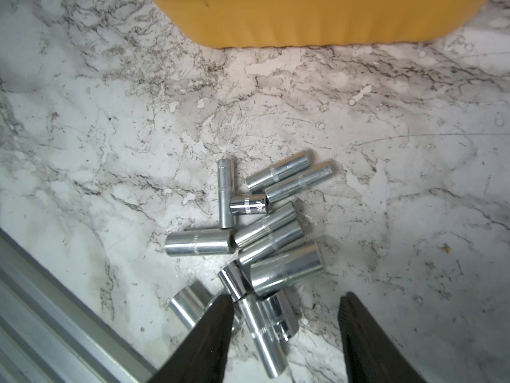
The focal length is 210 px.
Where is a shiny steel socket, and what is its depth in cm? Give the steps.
Position in the image: (280, 170)
Edge pixels: (247, 186), (310, 156)
Span in pixels = √((310 - 247)² + (186 - 156)²) = 70 px
True span ≈ 4.9 cm
Depth = focal length · true span / span in pixels = 210 · 4.9 / 70 = 14.7 cm
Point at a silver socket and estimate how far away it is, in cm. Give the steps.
Position in the image: (205, 241)
Edge pixels: (165, 243), (233, 240)
Span in pixels = √((233 - 165)² + (243 - 240)²) = 68 px
True span ≈ 4.8 cm
Depth = focal length · true span / span in pixels = 210 · 4.8 / 68 = 14.8 cm
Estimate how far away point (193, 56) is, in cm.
18.2
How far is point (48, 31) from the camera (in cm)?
21.3
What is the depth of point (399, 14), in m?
0.122
